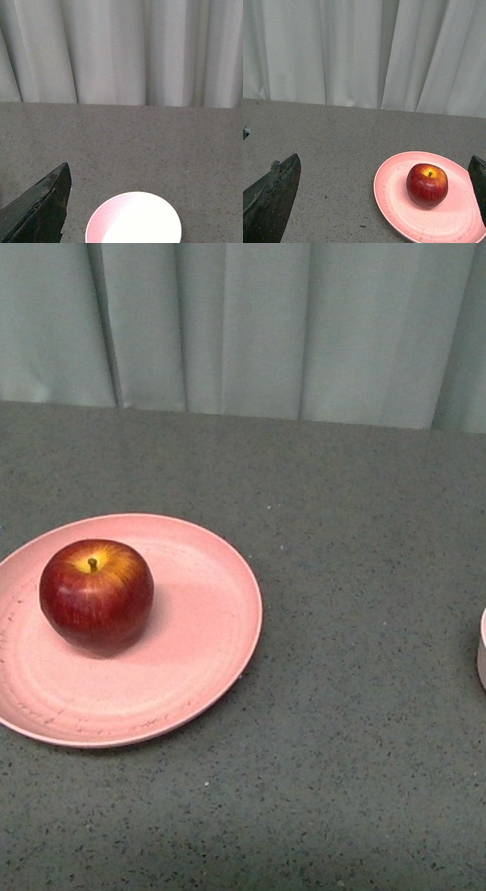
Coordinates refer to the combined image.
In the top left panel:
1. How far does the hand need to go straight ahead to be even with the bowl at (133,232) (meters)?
0.188 m
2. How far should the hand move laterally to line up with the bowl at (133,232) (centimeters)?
4.5 cm to the left
